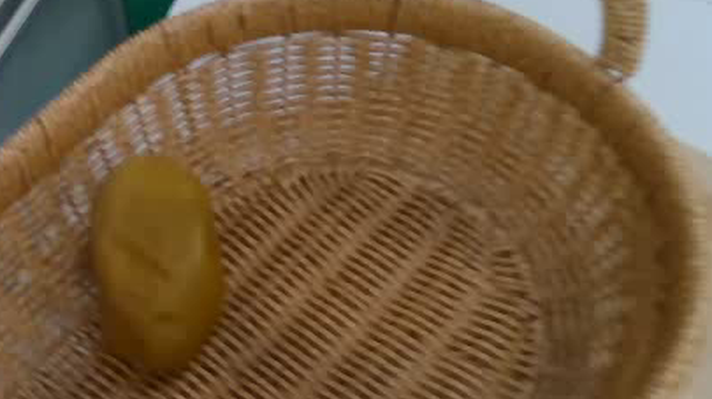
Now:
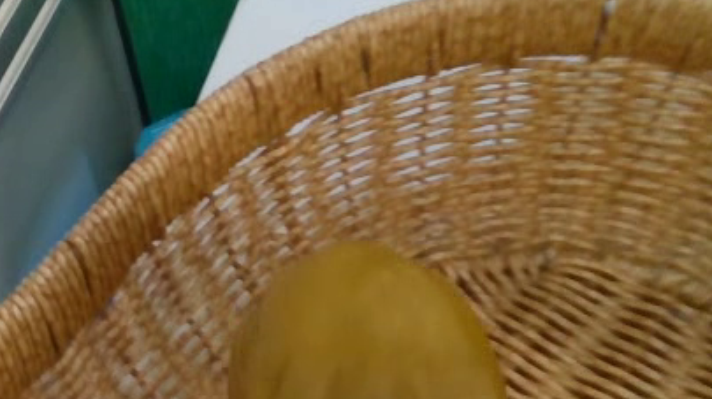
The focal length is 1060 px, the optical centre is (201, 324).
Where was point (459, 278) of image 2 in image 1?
[301, 176]
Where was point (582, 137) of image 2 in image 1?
[388, 88]
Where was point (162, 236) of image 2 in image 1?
[100, 125]
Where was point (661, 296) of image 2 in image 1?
[426, 196]
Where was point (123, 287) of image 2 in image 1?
[72, 154]
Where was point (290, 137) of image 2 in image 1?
[192, 70]
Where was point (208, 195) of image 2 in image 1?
[133, 102]
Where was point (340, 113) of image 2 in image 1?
[226, 56]
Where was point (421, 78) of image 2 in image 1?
[280, 37]
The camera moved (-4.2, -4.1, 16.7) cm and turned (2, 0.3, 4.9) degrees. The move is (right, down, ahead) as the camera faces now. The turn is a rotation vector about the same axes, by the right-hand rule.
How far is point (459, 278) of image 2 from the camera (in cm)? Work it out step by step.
Same point in image 1: (301, 176)
Lens distortion: small
With the camera's turn undone = (301, 176) rotated by (-2, -0.3, -4.9) degrees = (284, 206)
Disparity in x = 284 − 459 = -175 px
Pixels from centre = 284 − 201 = 83 px
Depth = (focal length × move right − pixels from centre × move ahead) / disparity = (1060 × (-4.2) − 83 × 16.7) / (-175) = (-4452 − 1386.1) / (-175) = -5838.1 / (-175) = 33.4 cm
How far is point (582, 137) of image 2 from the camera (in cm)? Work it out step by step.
Same point in image 1: (388, 88)
Lens distortion: small
With the camera's turn undone = (388, 88) rotated by (-2, -0.3, -4.9) degrees = (362, 112)
Disparity in x = 362 − 582 = -220 px
Pixels from centre = 362 − 201 = 161 px
Depth = (focal length × move right − pixels from centre × move ahead) / disparity = (1060 × (-4.2) − 161 × 16.7) / (-220) = (-4452 − 2688.7) / (-220) = -7140.7 / (-220) = 32.5 cm
